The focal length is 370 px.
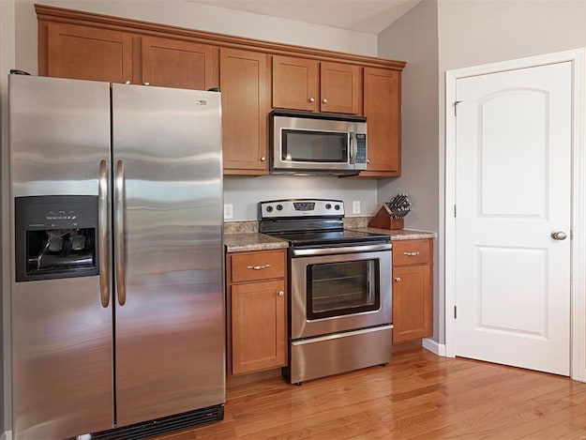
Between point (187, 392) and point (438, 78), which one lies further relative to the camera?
point (438, 78)

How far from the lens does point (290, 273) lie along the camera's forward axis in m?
2.42

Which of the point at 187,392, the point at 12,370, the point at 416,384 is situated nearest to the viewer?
the point at 12,370

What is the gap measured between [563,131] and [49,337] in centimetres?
317

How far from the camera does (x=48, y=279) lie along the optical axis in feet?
5.56

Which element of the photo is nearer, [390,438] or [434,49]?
[390,438]

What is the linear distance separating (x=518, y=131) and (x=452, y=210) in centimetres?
68

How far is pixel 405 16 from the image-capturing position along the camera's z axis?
3.12 meters

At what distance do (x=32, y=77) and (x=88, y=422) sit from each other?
1623mm

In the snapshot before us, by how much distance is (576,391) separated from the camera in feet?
7.55

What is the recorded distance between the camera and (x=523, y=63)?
2.53 m

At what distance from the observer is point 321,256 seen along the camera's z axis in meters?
2.47

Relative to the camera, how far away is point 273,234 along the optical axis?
2964 millimetres

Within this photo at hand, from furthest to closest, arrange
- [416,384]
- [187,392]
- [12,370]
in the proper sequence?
[416,384]
[187,392]
[12,370]

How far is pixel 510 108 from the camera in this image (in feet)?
8.55

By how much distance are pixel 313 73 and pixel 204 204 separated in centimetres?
150

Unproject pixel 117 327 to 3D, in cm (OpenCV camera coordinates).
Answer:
(-86, 53, 182)

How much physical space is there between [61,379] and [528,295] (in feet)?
9.36

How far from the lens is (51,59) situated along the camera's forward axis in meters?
2.20

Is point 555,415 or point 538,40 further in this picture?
point 538,40

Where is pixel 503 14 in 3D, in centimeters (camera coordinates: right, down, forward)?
(146, -142, 260)

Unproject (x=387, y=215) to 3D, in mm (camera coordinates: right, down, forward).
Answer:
(794, -39, 3136)

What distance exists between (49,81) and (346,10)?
231cm
